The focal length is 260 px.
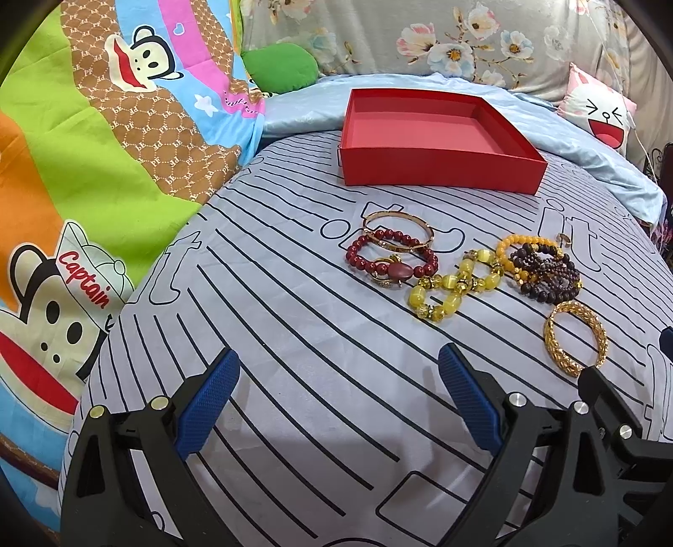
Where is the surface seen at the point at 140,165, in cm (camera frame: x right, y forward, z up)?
(-27.2, 25.9, 15.0)

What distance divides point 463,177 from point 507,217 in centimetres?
6.5

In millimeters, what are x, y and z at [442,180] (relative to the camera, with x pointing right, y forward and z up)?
(113, 248, 100)

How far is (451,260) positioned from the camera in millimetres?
179

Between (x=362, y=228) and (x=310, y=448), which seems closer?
(x=310, y=448)

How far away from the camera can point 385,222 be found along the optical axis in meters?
0.22

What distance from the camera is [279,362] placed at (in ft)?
0.46

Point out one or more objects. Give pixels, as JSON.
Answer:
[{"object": "cartoon monkey blanket", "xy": [84, 189]}, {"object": "gold cuff", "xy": [575, 337]}, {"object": "yellow bead bracelet", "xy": [457, 286]}, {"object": "thin gold bangle", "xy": [398, 229]}, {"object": "empty red box", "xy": [433, 143]}, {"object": "red bead bracelet", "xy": [391, 261]}]

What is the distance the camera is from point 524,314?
13.8cm

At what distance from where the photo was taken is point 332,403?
4.74 inches

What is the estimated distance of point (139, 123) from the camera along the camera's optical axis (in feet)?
0.83

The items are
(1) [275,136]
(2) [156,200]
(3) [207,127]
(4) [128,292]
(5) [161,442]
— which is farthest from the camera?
(1) [275,136]

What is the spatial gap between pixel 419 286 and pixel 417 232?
0.208 feet

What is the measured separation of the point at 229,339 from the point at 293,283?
59mm

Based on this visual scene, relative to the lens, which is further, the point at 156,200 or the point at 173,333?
the point at 156,200

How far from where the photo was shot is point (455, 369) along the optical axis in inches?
3.71

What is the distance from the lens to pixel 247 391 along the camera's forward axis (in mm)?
128

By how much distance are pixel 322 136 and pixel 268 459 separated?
467mm
